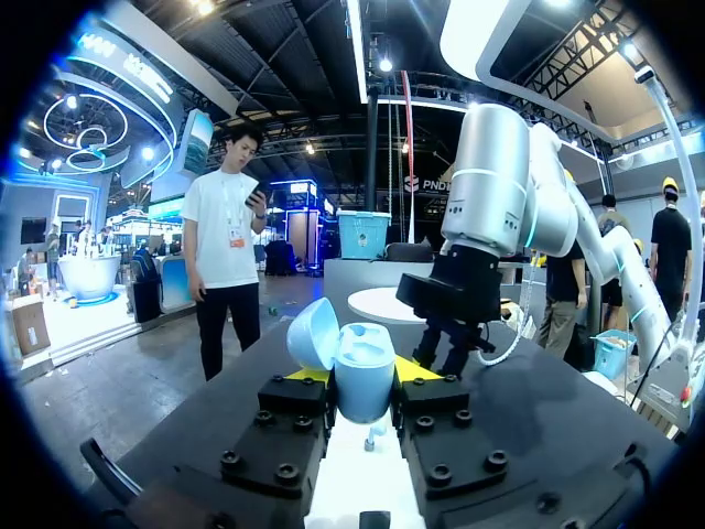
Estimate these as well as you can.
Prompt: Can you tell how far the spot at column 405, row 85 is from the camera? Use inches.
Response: 85.8in

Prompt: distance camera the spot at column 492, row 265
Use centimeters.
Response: 22.5cm

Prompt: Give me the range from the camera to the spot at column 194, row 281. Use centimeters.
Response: 88.9cm

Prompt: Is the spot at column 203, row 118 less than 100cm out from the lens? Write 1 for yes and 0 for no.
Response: 0

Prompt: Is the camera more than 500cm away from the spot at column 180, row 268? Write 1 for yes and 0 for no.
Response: 0

